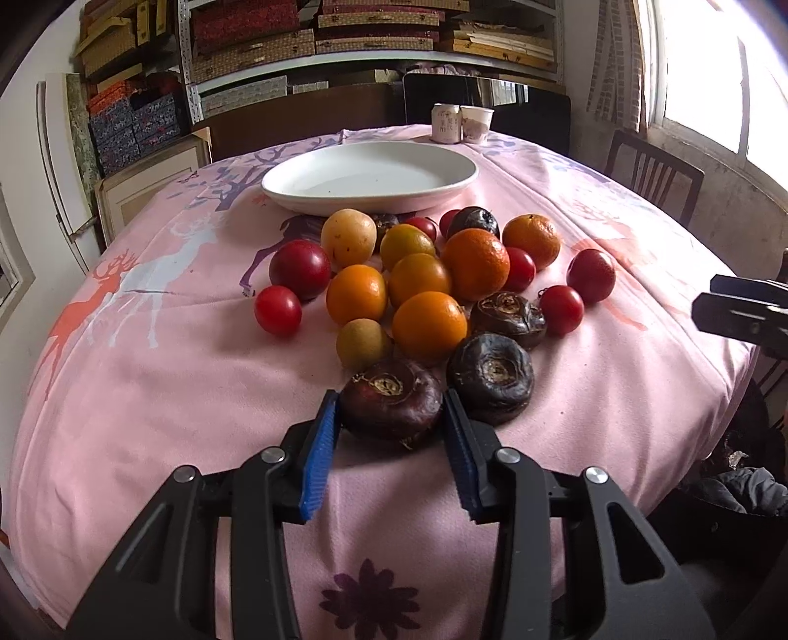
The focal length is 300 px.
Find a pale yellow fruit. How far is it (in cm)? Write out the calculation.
Position in the image: (348, 236)
Edge pixels: (321, 233), (375, 244)
Size in the image = sqrt((375 - 321)^2 + (244 - 233)^2) = 55 px
Physical size ≈ 4.0 cm
Distance from the camera = focal length * physical size / size in the image = 300 * 4.0 / 55 = 21.8 cm
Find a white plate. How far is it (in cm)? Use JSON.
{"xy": [384, 176], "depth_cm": 36.6}
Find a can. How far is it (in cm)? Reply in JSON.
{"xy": [447, 121], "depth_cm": 52.5}
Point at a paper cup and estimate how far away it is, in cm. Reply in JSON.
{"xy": [477, 118], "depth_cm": 51.6}
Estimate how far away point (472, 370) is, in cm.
12.4
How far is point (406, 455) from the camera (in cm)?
11.4
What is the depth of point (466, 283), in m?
0.175
